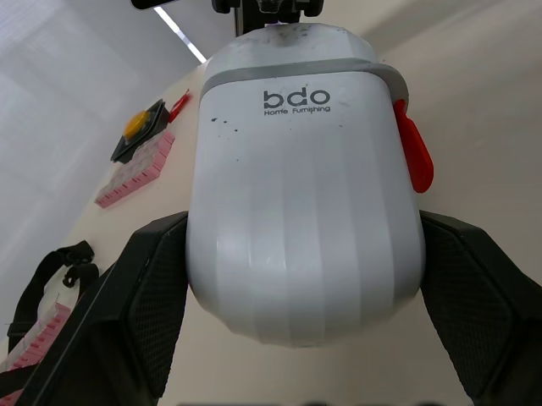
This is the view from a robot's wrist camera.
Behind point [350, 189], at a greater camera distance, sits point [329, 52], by 3 cm.
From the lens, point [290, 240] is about 7 cm away.
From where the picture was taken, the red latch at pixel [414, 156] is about 12 cm away.
